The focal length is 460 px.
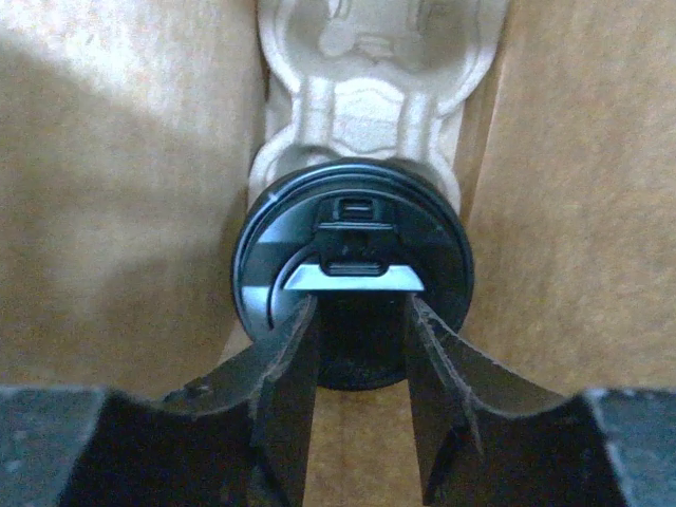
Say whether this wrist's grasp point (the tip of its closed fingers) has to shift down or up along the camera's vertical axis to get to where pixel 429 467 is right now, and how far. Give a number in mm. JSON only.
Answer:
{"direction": "down", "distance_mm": 27}

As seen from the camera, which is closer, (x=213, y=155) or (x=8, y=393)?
(x=8, y=393)

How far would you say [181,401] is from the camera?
0.235 ft

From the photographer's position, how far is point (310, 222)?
16.1 cm

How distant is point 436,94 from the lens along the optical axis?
0.650ft

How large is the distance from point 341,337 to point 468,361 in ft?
0.262

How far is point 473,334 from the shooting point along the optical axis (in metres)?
0.192

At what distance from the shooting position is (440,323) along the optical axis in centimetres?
11.5

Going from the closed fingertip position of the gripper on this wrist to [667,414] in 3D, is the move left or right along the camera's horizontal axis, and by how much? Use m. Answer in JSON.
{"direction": "right", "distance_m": 0.016}

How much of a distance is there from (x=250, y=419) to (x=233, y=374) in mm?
23

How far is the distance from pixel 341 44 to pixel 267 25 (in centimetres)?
3.2

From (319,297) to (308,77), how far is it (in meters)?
0.098

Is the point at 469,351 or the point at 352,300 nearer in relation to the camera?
the point at 469,351

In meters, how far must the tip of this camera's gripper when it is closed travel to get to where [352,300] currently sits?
0.012

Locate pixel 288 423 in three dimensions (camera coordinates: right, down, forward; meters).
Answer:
(-0.009, 0.033, 0.088)

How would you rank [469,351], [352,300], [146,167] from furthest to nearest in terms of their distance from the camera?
[352,300], [146,167], [469,351]

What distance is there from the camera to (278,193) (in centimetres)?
16.2

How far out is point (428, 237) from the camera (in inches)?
6.40

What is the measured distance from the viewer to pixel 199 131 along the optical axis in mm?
160

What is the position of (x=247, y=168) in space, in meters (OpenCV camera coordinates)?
(-0.039, -0.037, 0.204)

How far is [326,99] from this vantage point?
0.200 metres

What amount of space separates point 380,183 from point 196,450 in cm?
12.3

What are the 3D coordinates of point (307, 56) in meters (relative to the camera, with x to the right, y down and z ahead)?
(-0.013, -0.085, 0.197)

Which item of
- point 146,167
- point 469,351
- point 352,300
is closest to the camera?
point 469,351

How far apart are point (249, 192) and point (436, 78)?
0.318ft

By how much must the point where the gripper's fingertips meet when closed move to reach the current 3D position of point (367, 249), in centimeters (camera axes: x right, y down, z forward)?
(0.3, -1.9, 1.3)
